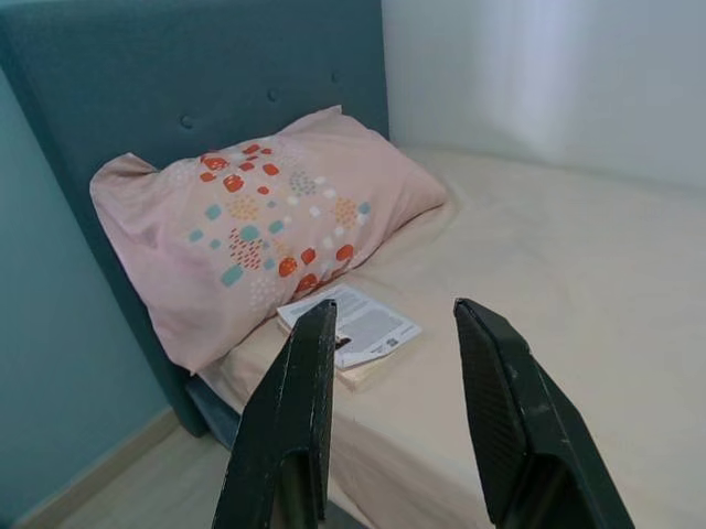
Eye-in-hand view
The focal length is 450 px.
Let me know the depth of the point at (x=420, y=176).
95.9 cm.
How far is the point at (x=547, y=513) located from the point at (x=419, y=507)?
Estimated: 50.7 cm.
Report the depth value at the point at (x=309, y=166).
Roughly 85.1 cm.
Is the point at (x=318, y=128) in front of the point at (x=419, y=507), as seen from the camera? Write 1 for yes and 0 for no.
0
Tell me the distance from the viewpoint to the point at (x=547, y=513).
Somewhere near 7.1 cm.
